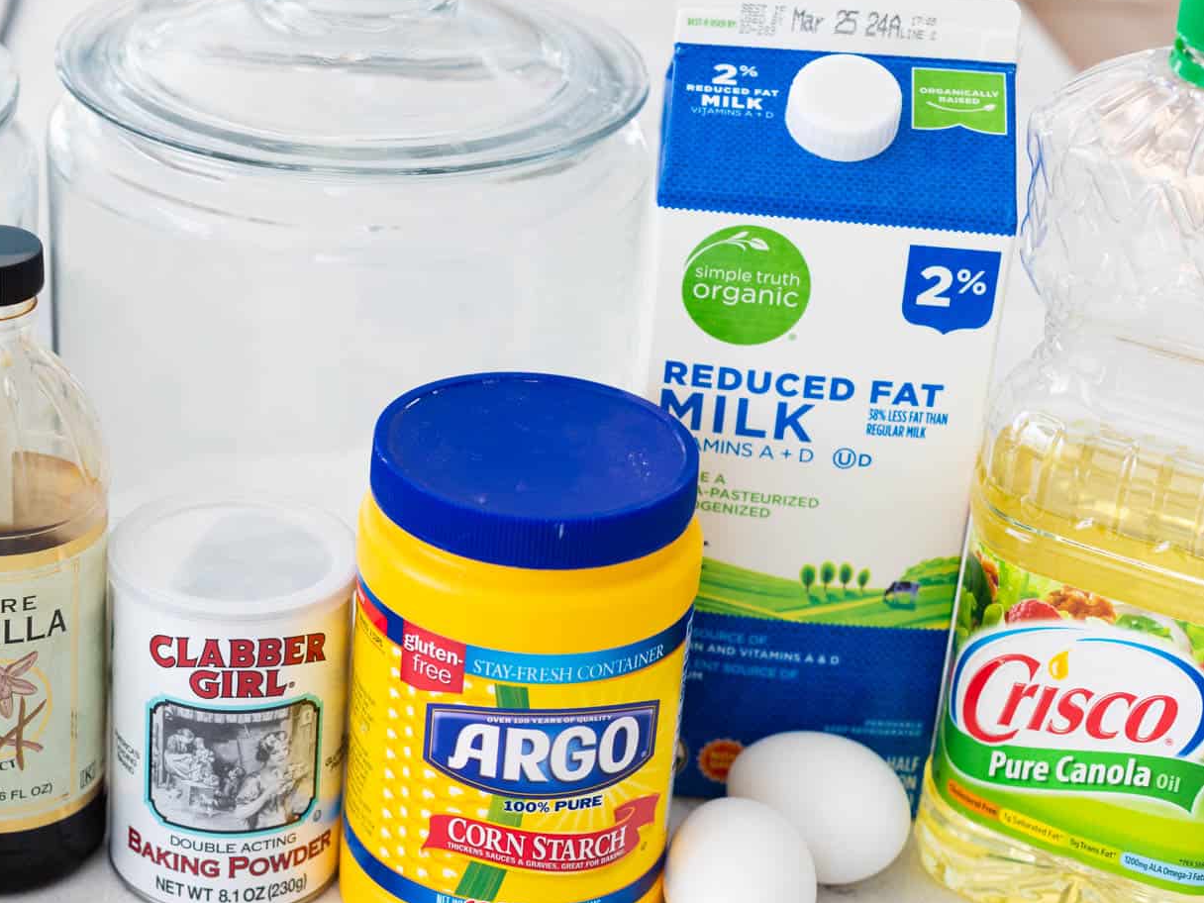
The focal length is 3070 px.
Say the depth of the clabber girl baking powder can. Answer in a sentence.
The camera is separated from the clabber girl baking powder can by 0.838 m.
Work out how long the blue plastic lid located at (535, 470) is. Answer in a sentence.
Taking its longest dimension, the blue plastic lid located at (535, 470) measures about 0.083 m.
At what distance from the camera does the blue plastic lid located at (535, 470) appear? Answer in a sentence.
The camera is separated from the blue plastic lid located at (535, 470) by 0.804 m.
